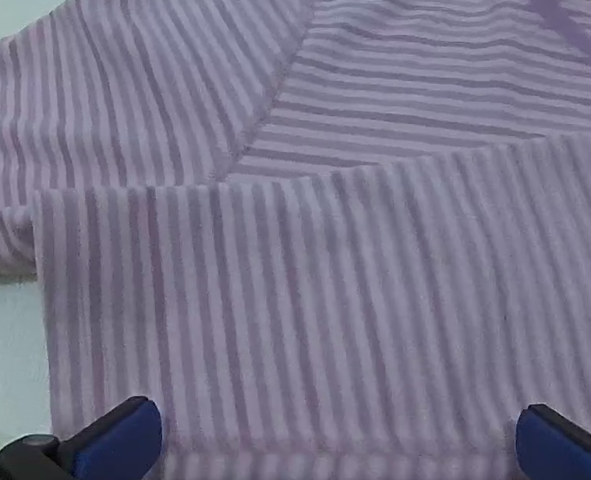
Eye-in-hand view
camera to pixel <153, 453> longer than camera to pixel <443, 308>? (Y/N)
N
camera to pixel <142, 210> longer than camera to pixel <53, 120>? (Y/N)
N
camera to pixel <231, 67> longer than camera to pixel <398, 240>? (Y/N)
Y
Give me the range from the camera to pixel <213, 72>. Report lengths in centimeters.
23.1 cm
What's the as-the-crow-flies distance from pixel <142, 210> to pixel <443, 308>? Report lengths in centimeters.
10.1 cm
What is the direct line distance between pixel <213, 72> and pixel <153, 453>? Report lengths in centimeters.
15.8 cm
